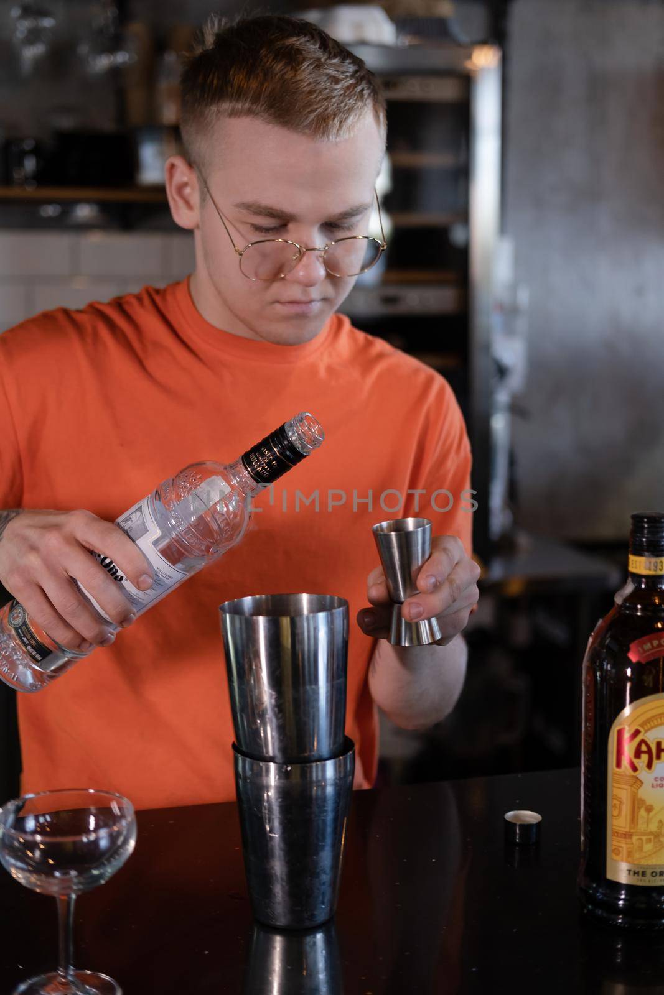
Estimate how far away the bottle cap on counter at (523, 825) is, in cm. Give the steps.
Endpoints: (504, 827), (540, 827)
Actual size: about 3.4 cm
Apparent size = 540 - 504 = 36 px
Focal length: about 1050 px
Distance = focal length * actual size / apparent size = 1050 * 3.4 / 36 = 99.2 cm
